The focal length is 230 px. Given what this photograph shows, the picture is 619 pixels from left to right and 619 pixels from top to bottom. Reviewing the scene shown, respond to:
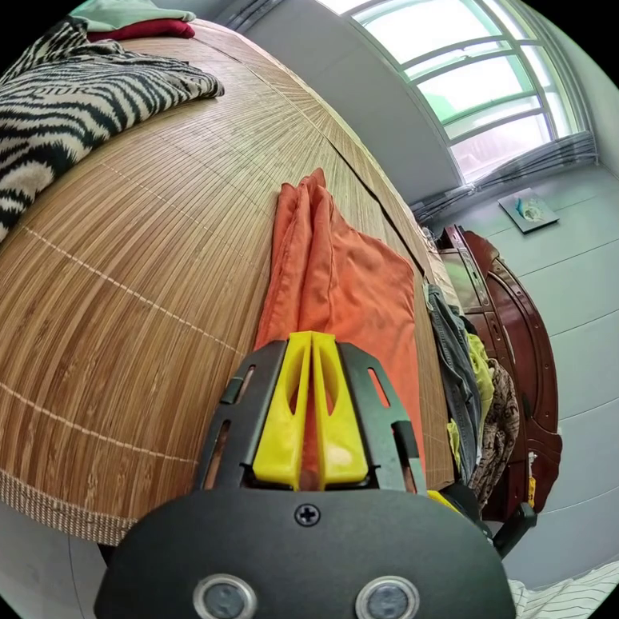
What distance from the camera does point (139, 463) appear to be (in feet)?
0.22

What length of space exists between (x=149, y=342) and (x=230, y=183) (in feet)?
0.53

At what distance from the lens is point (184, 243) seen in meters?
0.13

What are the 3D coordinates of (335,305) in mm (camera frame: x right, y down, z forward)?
(26, -5, 229)

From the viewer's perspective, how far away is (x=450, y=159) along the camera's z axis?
5.759 ft

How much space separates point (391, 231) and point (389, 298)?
426 mm

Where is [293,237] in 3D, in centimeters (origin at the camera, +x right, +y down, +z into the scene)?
(-1.3, -6.2, 18.9)

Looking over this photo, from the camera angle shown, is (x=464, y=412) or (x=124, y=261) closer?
(x=124, y=261)

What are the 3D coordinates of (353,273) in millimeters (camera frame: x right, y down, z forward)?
(55, -47, 285)

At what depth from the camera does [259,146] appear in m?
0.26

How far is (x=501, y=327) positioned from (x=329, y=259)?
1.61 m

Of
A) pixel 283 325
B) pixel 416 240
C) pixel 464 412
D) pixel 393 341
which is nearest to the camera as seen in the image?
pixel 283 325

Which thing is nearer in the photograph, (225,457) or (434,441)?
(225,457)

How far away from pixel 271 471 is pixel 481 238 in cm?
249.0

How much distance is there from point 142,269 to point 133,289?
0.01 meters

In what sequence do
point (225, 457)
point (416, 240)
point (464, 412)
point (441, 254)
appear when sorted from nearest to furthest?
point (225, 457) → point (464, 412) → point (416, 240) → point (441, 254)

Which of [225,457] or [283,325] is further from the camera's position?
[283,325]

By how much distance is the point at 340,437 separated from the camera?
0.219ft

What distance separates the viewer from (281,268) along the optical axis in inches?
6.98

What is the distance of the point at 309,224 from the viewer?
0.21m

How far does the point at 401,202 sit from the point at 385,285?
134.8 cm

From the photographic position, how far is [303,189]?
0.759 feet

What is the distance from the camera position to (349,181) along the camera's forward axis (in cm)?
53.0
